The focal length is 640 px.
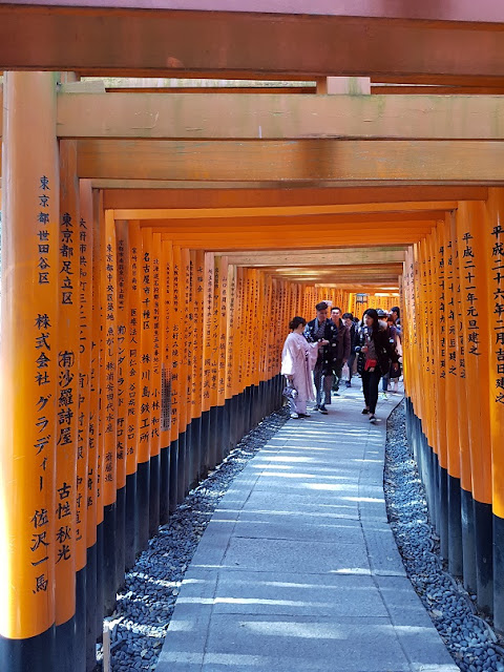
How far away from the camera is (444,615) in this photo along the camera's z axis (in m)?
3.91

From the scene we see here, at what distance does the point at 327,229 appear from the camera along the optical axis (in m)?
5.16

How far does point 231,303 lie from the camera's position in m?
8.75

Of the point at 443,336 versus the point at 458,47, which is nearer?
the point at 458,47

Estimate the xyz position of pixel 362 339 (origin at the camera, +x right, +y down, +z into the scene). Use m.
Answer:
(1.89, 0.06, 10.93)

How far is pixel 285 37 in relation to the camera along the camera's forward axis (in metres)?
1.79

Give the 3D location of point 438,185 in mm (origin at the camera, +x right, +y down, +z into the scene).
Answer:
(951, -769, 3273)

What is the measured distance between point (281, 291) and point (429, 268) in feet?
23.7

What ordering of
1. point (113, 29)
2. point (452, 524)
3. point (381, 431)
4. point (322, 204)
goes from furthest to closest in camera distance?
point (381, 431) > point (452, 524) > point (322, 204) > point (113, 29)

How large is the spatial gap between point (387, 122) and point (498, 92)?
1.12 metres

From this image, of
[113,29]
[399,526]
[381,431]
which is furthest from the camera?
[381,431]

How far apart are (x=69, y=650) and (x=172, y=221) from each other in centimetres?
298

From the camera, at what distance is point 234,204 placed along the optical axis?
380 centimetres

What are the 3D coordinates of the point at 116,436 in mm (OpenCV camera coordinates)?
(-916, 676, 4324)

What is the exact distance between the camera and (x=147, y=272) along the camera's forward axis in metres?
5.04

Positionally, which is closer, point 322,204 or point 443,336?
point 322,204

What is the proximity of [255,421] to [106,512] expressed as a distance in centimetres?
684

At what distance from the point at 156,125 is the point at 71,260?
749 millimetres

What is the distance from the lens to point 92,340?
11.7 feet

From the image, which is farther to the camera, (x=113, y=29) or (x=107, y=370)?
(x=107, y=370)

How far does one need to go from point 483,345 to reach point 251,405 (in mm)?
6906

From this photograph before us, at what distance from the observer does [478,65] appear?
6.56 ft

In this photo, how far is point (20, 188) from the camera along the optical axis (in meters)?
2.58
